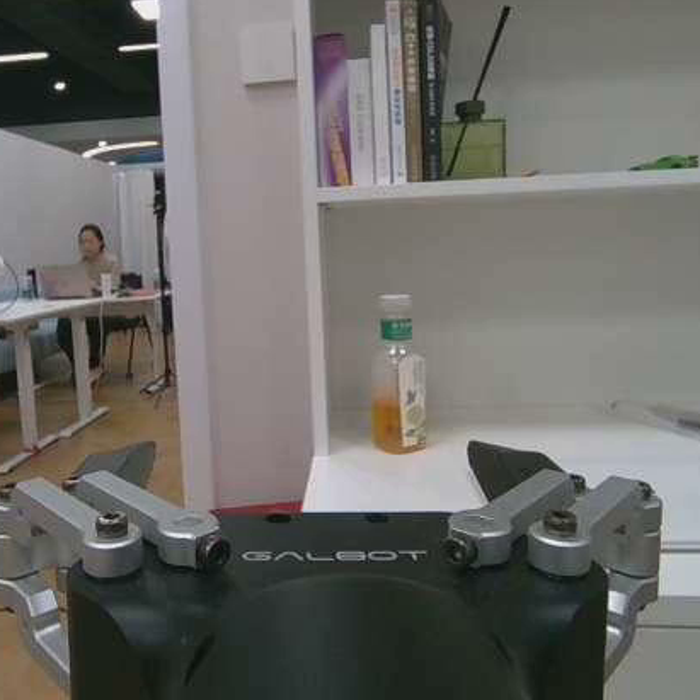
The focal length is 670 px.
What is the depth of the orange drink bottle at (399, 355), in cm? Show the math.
True size ≈ 20.2 cm
Edges: (399, 295), (399, 452)
Size in pixels = 452 − 295 = 157 px
Depth = focal length × true size / size in pixels = 670 × 20.2 / 157 = 86.2 cm
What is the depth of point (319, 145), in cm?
89.6
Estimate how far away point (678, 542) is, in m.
0.569
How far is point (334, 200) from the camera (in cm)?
84.3
